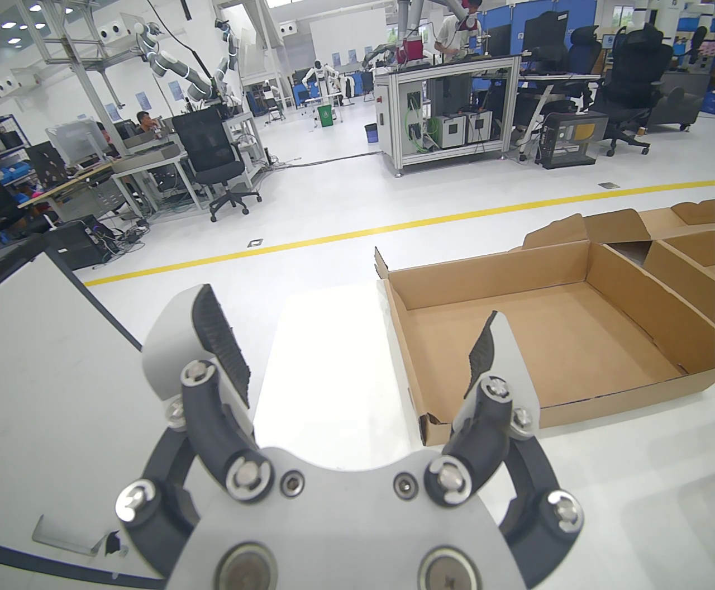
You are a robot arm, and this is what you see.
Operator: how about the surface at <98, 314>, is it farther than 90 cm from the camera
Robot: No
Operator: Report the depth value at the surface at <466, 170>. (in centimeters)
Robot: 268.8 cm
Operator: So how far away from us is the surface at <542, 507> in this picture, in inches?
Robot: 2.4 in
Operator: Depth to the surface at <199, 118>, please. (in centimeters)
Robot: 260.9 cm
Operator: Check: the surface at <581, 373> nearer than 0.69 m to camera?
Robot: Yes
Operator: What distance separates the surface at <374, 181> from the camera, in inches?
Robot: 113.6 in
